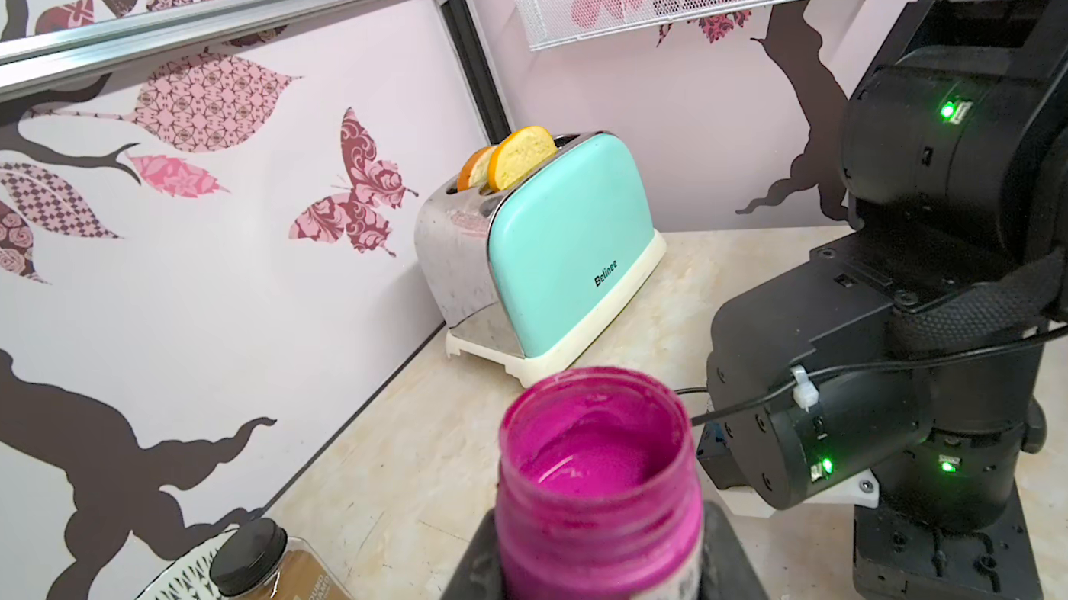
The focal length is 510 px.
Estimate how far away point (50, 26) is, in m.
0.431
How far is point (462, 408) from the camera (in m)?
0.565
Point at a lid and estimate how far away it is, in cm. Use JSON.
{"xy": [249, 553], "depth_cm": 33.6}
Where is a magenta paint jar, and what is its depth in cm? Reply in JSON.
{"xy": [600, 511], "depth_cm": 6.5}
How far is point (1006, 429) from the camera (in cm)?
18.7
